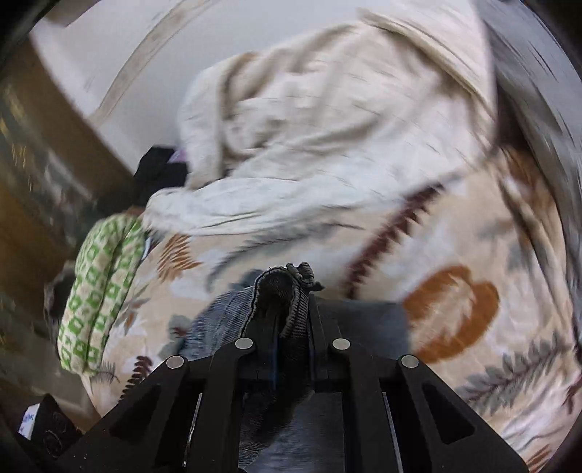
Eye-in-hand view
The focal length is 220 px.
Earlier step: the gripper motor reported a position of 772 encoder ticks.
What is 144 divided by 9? 16
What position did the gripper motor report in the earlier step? 772 encoder ticks
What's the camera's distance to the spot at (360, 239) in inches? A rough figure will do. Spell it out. Eleven inches
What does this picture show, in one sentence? A robot's or hand-held gripper is over a bed-like surface with leaf-patterned fabric, dark grey cloth and a rumpled cream blanket.
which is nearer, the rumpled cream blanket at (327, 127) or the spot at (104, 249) The rumpled cream blanket at (327, 127)
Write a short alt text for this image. A black gripper above dark cloth on leaf-patterned bedding.
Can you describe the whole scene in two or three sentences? A black gripper reaches in from the bottom of the view towards dark grey cloth lying on a cream fabric printed with leaves. A rumpled cream blanket lies behind it, and a green patterned fabric item sits on the left. The far left, beyond the bedding, is blurry and brownish.
